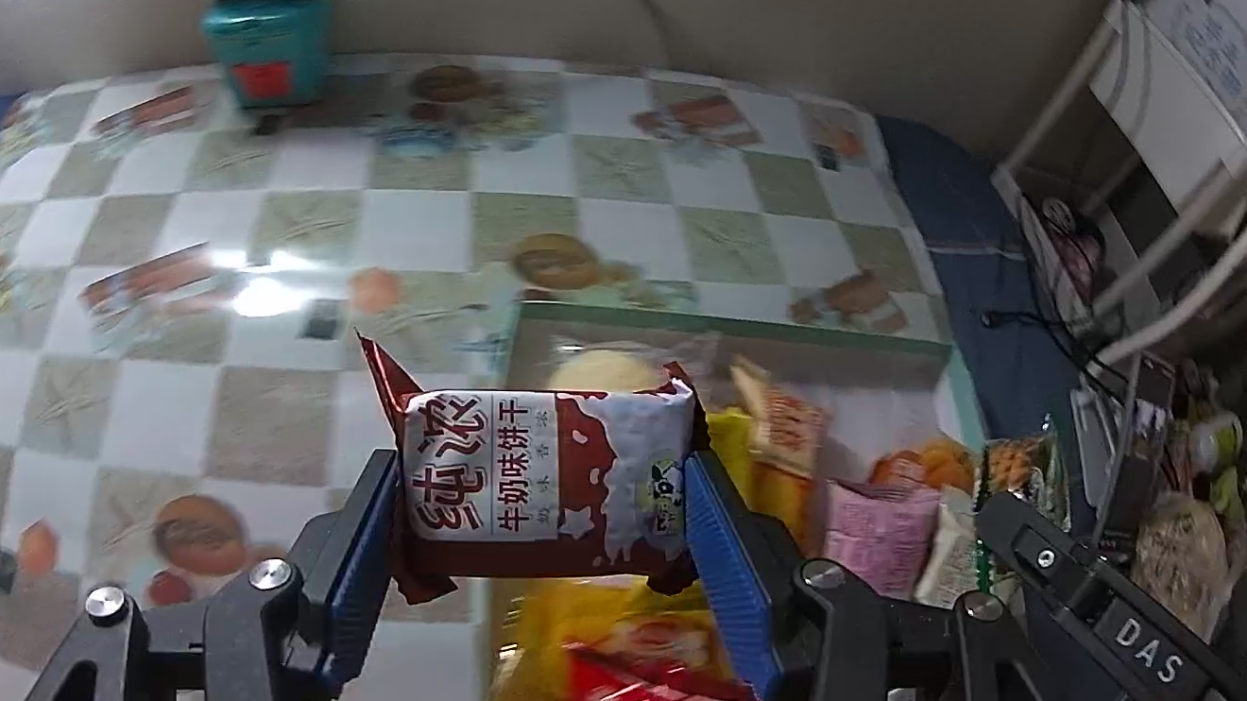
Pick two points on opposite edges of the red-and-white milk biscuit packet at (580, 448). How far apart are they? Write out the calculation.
True size ≈ 6.0 cm
Edge pixels: (399, 468), (704, 435)
Size in the image = √((704 − 399)² + (468 − 435)²) = 307 px
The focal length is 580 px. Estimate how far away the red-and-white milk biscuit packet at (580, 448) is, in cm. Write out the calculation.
Depth = focal length × true size ÷ size in the image = 580 × 6.0 ÷ 307 = 11.3 cm
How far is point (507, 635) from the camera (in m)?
0.20
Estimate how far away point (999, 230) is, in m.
0.43
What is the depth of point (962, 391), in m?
0.29
